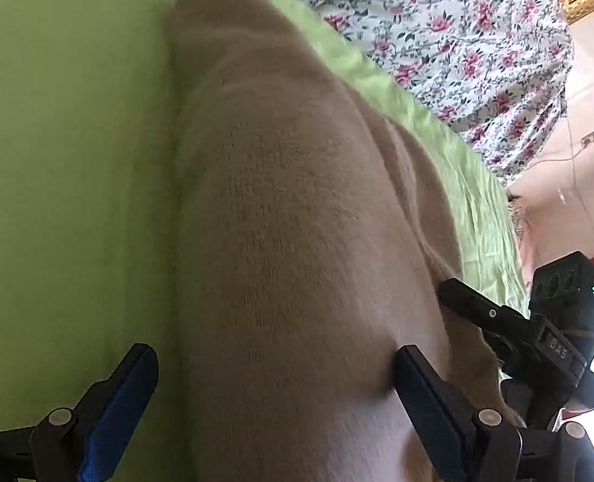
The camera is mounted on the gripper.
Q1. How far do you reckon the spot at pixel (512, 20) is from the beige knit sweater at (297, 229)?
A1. roughly 24.6 inches

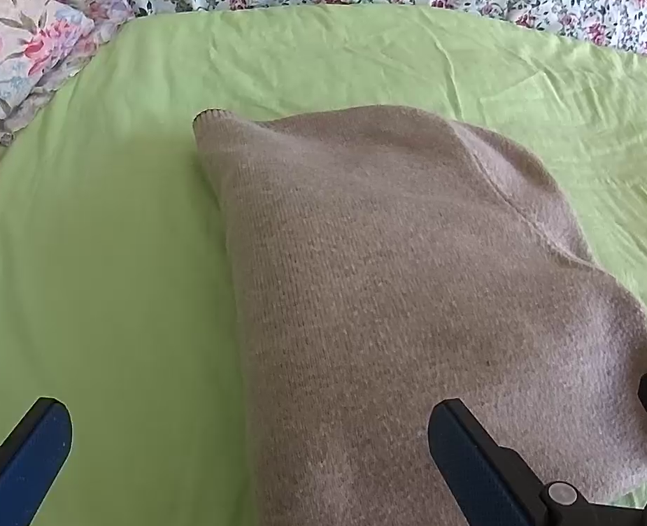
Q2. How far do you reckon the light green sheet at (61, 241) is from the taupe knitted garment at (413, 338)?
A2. roughly 10.7 inches

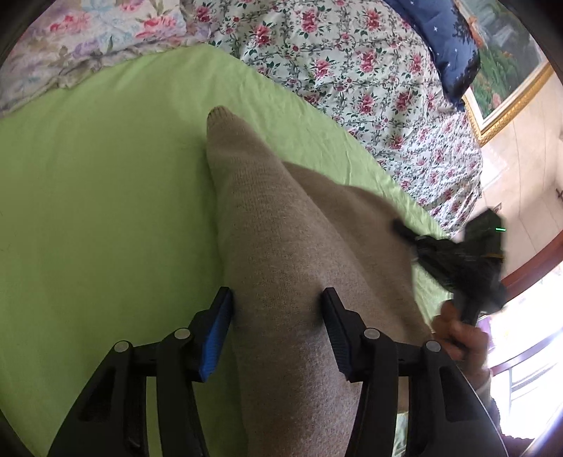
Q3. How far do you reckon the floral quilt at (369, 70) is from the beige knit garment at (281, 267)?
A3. roughly 20.0 inches

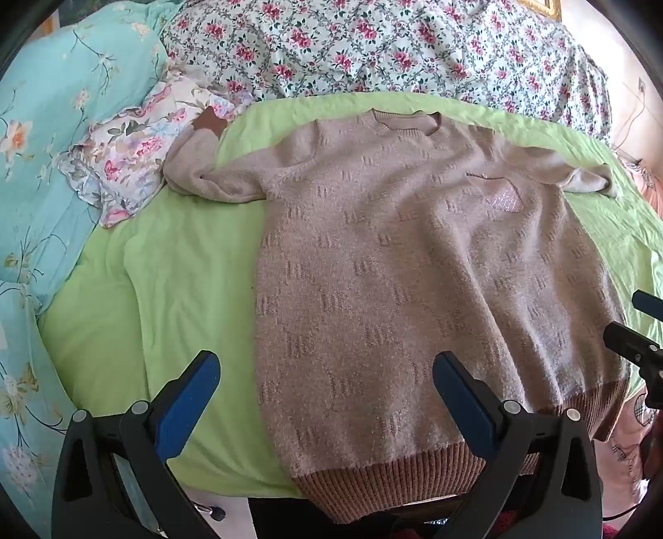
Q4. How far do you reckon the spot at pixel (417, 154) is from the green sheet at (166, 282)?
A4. roughly 16.6 inches

